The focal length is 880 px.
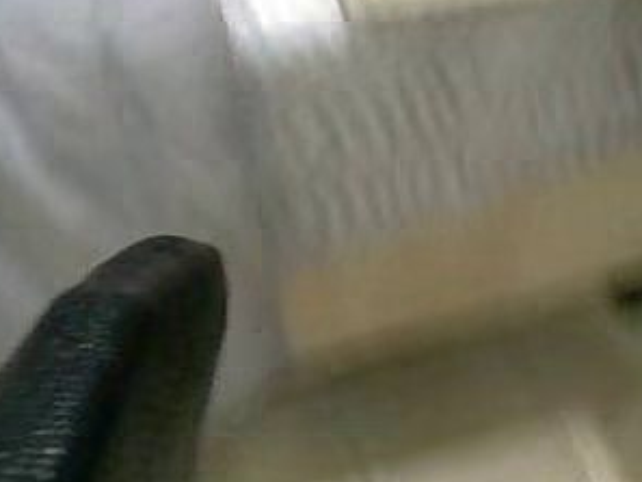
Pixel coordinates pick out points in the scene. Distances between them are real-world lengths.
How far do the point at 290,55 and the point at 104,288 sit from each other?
402 mm

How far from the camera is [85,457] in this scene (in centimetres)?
6.5

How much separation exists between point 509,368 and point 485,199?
0.319 meters

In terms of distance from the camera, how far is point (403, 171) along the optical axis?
1.793 ft

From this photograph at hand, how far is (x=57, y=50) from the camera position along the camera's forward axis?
0.457 meters

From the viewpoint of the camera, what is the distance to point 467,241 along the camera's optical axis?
63.1 cm

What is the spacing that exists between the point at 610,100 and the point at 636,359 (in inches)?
15.48

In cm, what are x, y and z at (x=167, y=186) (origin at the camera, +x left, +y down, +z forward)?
(8.5, -3.1, 49.9)

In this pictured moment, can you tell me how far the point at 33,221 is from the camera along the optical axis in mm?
488

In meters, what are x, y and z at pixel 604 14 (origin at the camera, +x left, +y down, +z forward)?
(-0.170, -0.136, 0.506)

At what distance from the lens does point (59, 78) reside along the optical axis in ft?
1.486

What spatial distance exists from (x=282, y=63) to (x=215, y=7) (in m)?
0.049

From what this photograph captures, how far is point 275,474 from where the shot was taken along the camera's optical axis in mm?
811

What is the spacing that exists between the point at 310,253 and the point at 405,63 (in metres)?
0.148

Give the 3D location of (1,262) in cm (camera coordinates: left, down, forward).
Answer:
(17.4, 1.1, 49.9)

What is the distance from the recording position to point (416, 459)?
0.817 meters

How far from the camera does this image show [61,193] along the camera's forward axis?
1.580 feet

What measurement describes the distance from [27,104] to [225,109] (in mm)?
99
